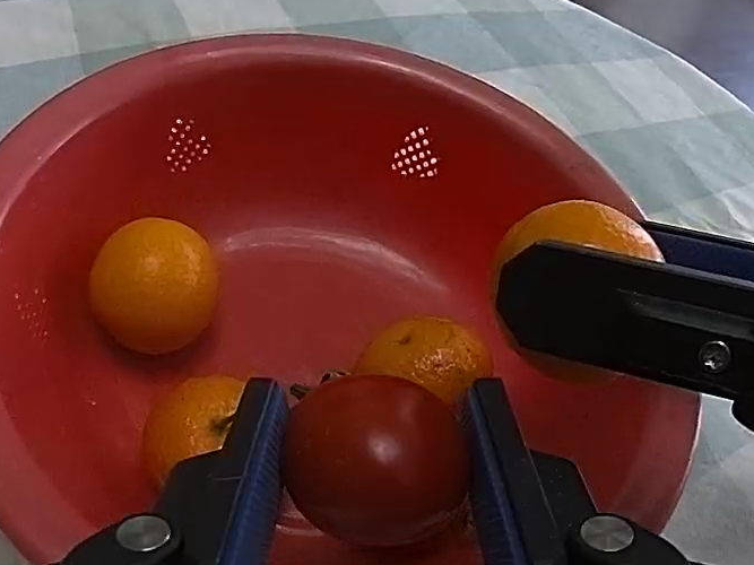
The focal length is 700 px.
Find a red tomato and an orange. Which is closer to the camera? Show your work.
Red tomato: pixel (372, 450), depth ≈ 10.3 cm
Orange: pixel (153, 287), depth ≈ 18.4 cm
Compare the depths: 10.3 < 18.4
Closer: red tomato
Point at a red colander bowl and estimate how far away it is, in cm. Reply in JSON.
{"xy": [353, 185], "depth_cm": 24.8}
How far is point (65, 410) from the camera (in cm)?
16.2
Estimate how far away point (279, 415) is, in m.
0.111
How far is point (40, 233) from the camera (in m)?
0.174
